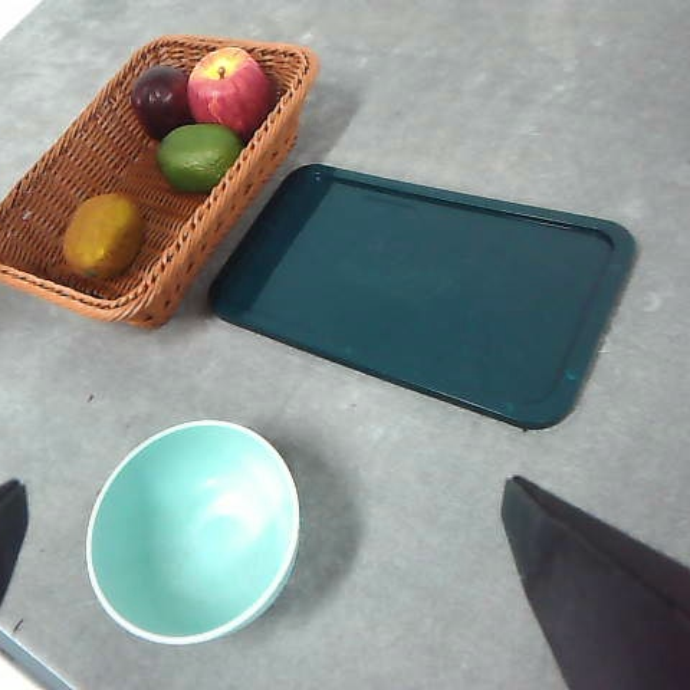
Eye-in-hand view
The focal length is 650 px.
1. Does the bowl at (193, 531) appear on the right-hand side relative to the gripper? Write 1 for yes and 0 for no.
0
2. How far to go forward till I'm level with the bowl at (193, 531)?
22.6 centimeters
